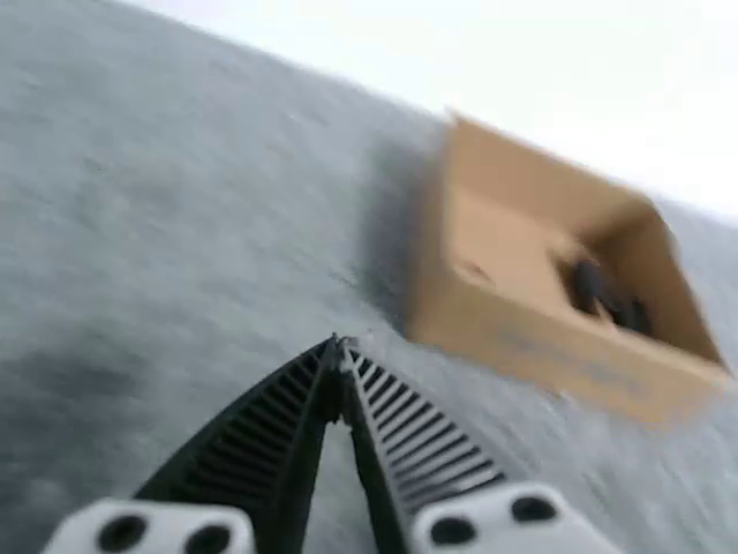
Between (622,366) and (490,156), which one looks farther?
(490,156)

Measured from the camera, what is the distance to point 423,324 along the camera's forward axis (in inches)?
10.04

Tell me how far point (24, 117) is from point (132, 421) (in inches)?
7.55

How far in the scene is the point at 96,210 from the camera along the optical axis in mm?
255

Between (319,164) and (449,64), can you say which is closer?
(319,164)

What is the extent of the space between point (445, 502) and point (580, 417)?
8.73 inches

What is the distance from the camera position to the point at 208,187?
29.5 cm

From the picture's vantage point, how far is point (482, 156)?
1.132 feet

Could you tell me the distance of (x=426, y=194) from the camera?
1.170ft

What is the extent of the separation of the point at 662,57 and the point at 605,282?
0.192 meters

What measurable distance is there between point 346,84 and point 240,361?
10.99 inches

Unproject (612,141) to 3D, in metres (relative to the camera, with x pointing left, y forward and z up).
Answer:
(-0.208, 0.447, 0.118)

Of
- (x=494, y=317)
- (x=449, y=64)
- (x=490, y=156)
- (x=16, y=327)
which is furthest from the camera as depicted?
(x=449, y=64)

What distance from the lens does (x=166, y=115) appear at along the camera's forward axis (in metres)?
0.325

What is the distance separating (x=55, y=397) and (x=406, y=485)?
0.161 m

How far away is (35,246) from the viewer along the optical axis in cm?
23.0

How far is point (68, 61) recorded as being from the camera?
327 millimetres

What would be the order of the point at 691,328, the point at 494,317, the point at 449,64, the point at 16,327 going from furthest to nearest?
the point at 449,64 → the point at 691,328 → the point at 494,317 → the point at 16,327

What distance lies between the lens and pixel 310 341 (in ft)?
0.809

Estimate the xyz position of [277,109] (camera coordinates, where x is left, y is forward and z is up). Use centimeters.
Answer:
(6.6, 37.4, 12.2)

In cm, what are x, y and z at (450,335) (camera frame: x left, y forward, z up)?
(-3.9, 25.1, -2.7)

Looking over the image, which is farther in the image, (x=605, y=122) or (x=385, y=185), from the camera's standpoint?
(x=605, y=122)

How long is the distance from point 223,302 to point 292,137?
0.516ft
